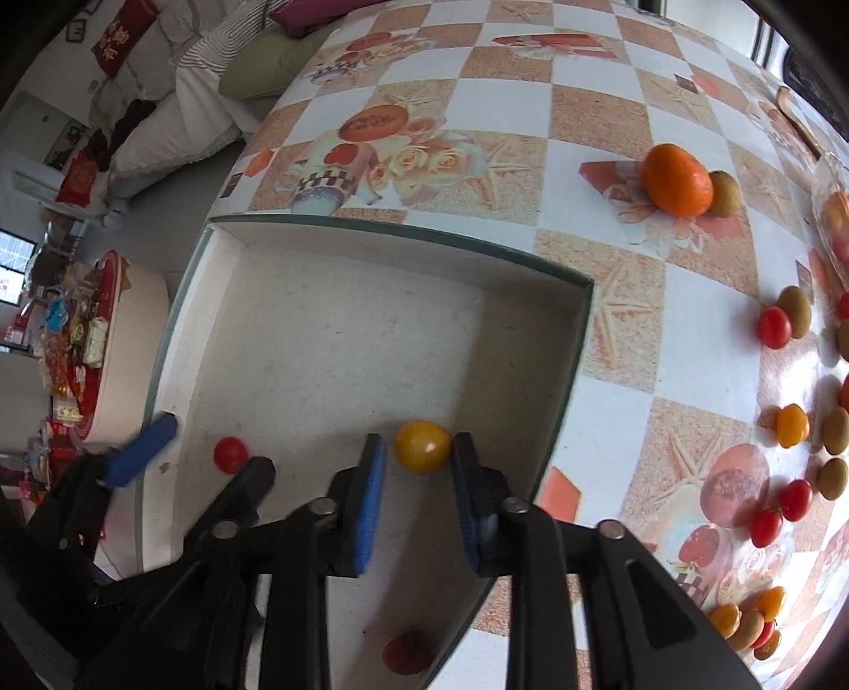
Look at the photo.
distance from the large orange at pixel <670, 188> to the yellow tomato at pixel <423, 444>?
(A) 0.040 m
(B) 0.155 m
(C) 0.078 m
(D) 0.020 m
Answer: B
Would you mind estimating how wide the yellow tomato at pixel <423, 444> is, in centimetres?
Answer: 2.0 cm
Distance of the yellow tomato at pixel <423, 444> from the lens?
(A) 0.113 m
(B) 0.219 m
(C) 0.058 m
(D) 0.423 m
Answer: A
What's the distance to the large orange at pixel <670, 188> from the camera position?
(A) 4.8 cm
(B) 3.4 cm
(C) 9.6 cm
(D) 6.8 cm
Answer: C
